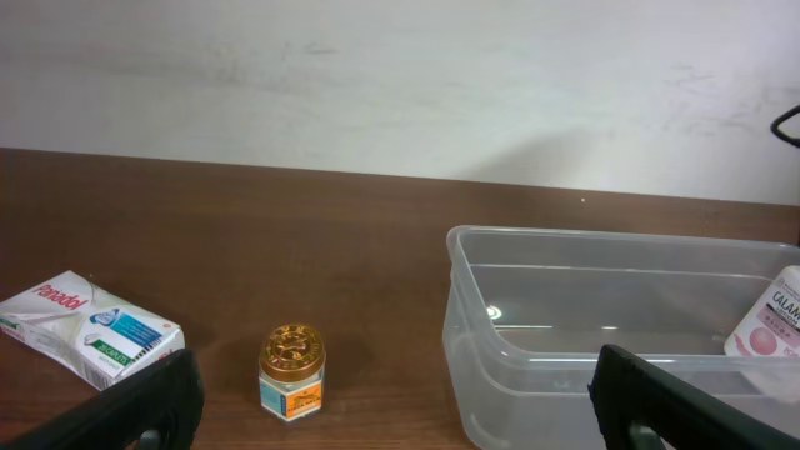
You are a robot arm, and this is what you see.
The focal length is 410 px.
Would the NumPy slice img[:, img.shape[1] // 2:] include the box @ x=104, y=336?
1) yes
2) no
2) no
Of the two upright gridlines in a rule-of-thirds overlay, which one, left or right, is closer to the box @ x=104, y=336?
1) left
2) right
1) left
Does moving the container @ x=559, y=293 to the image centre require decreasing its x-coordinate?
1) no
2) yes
2) yes
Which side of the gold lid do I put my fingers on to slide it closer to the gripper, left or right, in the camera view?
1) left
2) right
1) left
